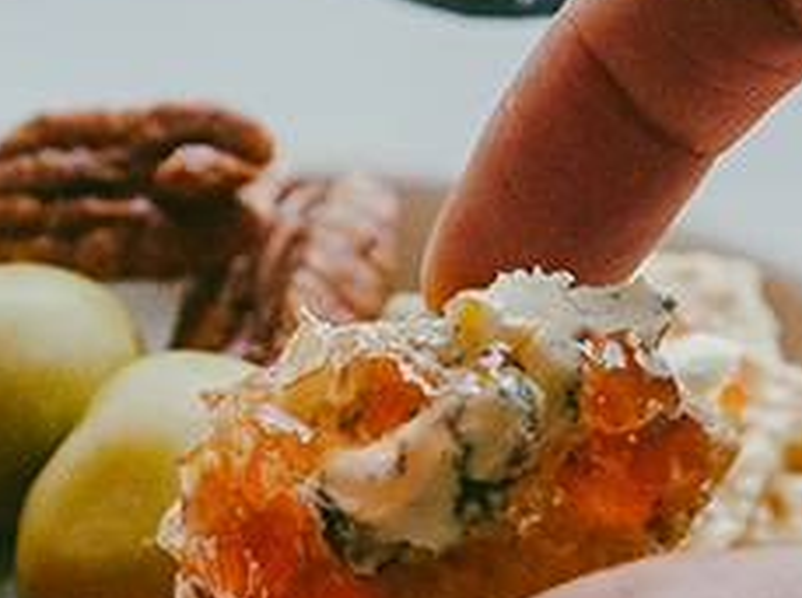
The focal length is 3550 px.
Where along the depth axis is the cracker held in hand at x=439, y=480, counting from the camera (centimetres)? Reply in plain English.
27.7 centimetres or so.
